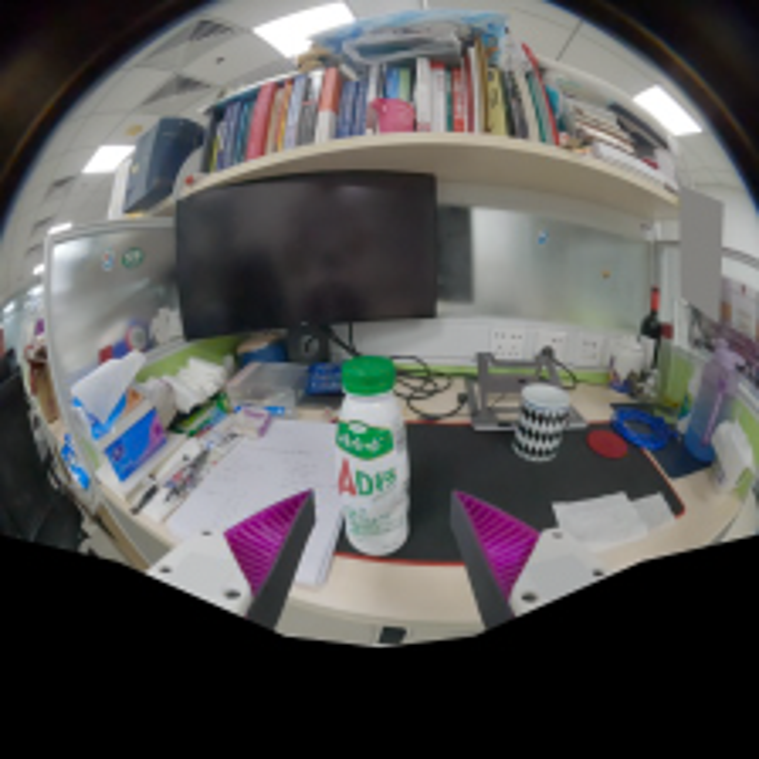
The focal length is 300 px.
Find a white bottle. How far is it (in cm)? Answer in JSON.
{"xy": [374, 465], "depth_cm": 21.0}
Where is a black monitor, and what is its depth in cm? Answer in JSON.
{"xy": [310, 255], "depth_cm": 53.9}
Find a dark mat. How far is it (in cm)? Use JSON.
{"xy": [570, 472], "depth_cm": 34.8}
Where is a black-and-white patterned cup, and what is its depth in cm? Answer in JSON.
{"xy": [547, 421], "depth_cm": 35.8}
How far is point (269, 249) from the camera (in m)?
0.521
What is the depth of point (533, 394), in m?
0.403
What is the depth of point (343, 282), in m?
0.571
